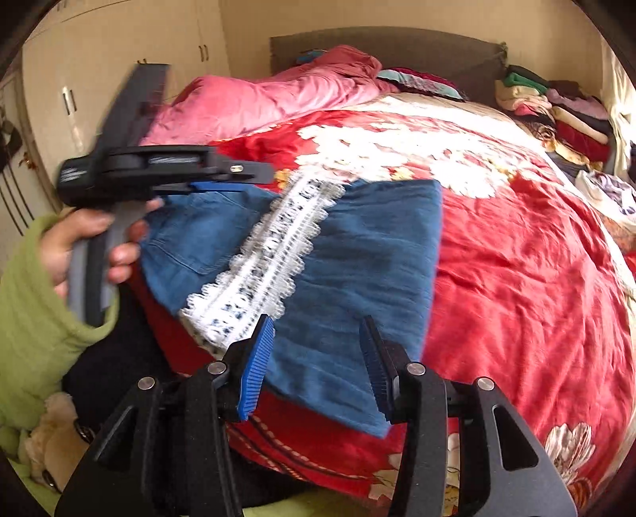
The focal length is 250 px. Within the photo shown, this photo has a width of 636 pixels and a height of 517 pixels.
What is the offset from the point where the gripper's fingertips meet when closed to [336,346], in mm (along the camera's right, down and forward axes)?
(13, 23, 35)

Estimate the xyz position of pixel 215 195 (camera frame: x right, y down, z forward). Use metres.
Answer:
(-0.125, -0.083, 0.280)

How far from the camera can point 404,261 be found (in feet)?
0.600

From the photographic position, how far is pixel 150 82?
4.18 inches

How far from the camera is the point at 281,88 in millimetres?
646

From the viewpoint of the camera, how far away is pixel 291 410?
0.506 ft

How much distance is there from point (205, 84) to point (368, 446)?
747 millimetres

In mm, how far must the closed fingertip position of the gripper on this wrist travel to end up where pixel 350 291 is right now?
60

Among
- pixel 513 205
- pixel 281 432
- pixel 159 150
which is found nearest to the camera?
pixel 159 150

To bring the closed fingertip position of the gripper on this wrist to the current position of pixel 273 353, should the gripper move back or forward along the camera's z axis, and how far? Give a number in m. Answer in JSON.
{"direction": "forward", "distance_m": 0.039}

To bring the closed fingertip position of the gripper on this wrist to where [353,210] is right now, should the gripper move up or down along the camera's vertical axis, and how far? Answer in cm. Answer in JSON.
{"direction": "up", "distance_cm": 8.5}

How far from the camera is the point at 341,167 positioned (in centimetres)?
35.0

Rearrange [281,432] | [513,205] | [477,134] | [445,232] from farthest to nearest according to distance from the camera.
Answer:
[477,134], [513,205], [445,232], [281,432]

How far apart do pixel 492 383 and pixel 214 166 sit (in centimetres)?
17.9

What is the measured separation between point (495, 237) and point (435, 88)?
1.619 metres

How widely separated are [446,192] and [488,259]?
0.133 m

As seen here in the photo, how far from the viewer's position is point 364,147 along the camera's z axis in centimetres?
39.9

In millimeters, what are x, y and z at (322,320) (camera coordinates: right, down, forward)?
(6, 43, 177)

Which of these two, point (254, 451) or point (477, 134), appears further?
point (477, 134)

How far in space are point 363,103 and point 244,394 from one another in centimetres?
119.7

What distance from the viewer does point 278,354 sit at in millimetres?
167

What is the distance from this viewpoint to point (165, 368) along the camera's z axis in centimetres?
20.5

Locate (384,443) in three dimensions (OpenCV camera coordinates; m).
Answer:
(0.047, 0.125, 0.129)

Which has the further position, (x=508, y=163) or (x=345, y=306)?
(x=508, y=163)

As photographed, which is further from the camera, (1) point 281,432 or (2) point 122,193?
(1) point 281,432

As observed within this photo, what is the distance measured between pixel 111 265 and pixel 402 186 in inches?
10.75

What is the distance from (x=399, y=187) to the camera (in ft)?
0.753
